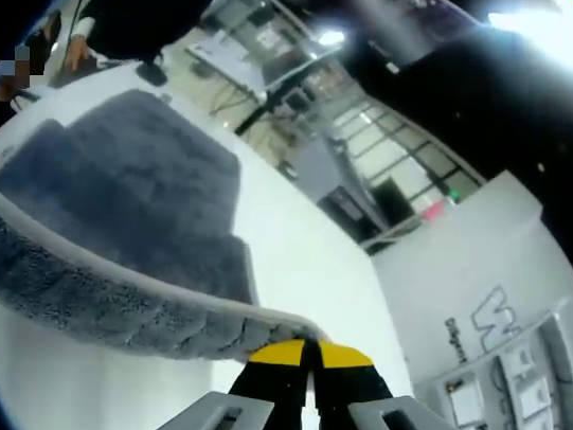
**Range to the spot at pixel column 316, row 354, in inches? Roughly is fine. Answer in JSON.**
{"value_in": 4}

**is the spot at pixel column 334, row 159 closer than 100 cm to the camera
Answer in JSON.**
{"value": false}

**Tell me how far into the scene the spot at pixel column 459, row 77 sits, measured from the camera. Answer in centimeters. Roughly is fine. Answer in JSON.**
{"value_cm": 211}

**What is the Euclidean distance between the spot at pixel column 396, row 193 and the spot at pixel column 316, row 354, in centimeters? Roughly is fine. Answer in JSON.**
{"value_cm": 383}

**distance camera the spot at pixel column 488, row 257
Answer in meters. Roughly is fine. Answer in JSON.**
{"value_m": 1.63}

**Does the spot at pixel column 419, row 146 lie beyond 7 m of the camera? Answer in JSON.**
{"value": false}

